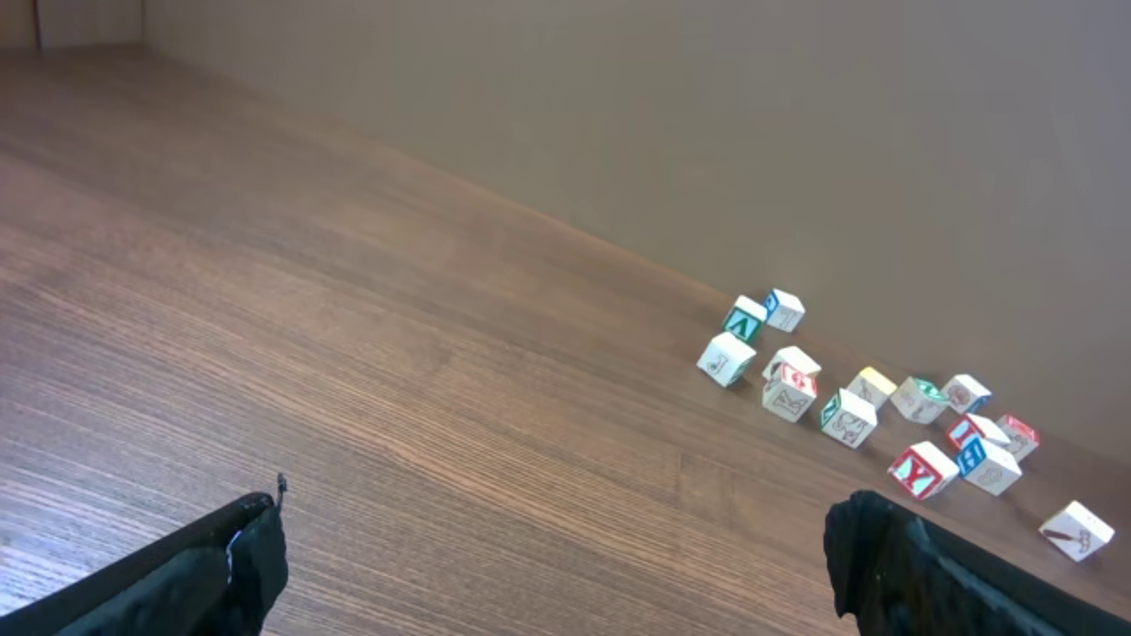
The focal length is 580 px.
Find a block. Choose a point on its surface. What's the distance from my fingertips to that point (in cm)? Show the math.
Where the fingertips would meet: pixel (560, 523), depth ~ 9.5 cm
Block: pixel (1078, 532), depth ~ 44.2 cm
Forward = object depth - fingertip depth = 44.2 - 9.5 = 34.7 cm
Right of the fingertips ~ 40.0 cm
Down from the fingertips ~ 13.2 cm
Distance = sqrt(forward**2 + right**2 + down**2) = sqrt(34.7**2 + 40.0**2 + 13.2**2) = 54.6 cm
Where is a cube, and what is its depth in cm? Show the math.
Pixel: (925, 469)
Edges: (906, 487), (940, 453)
Apparent size = sqrt((940 - 906)**2 + (487 - 453)**2) = 48 px
Physical size ~ 3.6 cm
Distance = focal length * physical size / apparent size = 580 * 3.6 / 48 = 43.5 cm
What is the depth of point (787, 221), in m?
0.577
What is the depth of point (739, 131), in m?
0.545
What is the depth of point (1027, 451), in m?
0.535
